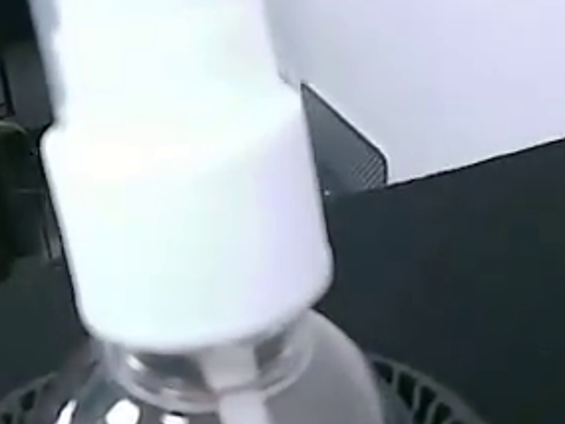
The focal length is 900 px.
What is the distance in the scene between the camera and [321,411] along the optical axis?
9.9cm

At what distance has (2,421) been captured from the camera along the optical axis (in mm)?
102

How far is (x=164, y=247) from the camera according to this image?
87 mm

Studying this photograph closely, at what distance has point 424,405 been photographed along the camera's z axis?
107mm

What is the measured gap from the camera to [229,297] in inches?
3.52
